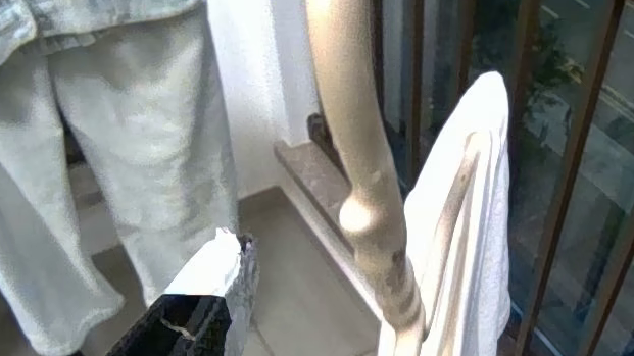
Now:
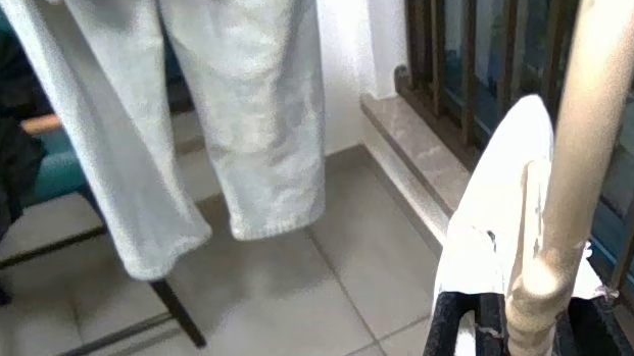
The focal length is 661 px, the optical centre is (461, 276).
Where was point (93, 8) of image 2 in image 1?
out of view
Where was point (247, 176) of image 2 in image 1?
[158, 251]
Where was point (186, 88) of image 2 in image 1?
[89, 170]
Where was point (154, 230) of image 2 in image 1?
[62, 307]
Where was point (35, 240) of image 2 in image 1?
out of view
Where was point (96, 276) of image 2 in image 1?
out of view
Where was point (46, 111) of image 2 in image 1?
out of view
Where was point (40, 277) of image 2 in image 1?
out of view
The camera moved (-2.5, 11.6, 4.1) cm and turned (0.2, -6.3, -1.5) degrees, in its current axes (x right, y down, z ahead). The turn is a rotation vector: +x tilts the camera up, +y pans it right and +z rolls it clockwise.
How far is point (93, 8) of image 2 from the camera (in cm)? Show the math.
Match in image 1: out of view, so can't triangulate
Estimated depth ≈ 82.7 cm
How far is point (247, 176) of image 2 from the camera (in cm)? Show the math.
Match in image 1: (158, 251)
Lens distortion: small
Corrected for the turn = (158, 251) rotated by (-0.2, 6.3, 1.5) degrees = (243, 248)
Shift in y = 248 − 176 = 72 px
Pixels from centre = 248 − 276 = -28 px
Depth = (focal length × move down − pixels from centre × move ahead) ÷ shift = (661 × 11.6 − (-28) × 4.1) ÷ 72 = (7667.6 − (-114.8)) ÷ 72 = 7782.4 ÷ 72 = 108.1 cm
